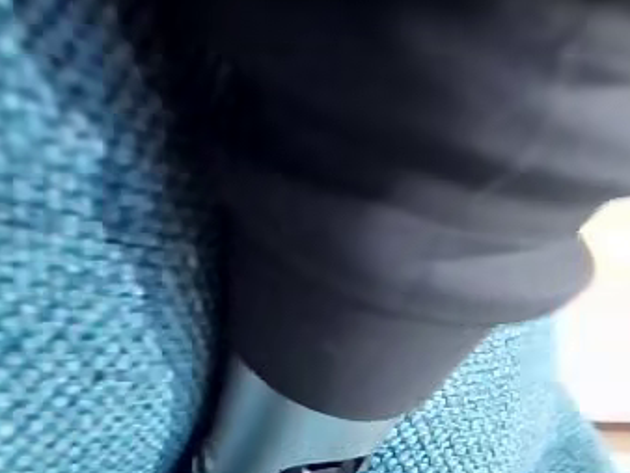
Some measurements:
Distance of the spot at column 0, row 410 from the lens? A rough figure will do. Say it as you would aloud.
three inches

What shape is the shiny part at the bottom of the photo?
roughly cylindrical

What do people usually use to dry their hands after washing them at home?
a towel

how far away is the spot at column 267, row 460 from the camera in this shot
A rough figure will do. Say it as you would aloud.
three inches

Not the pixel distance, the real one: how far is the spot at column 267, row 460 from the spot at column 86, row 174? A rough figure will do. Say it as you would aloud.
two inches

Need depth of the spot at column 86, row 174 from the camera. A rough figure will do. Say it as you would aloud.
three inches

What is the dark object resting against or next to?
blue woven fabric

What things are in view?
A dark grey smooth object with a silvery part bearing black markings, blue woven fabric, and a bright patch at the right.

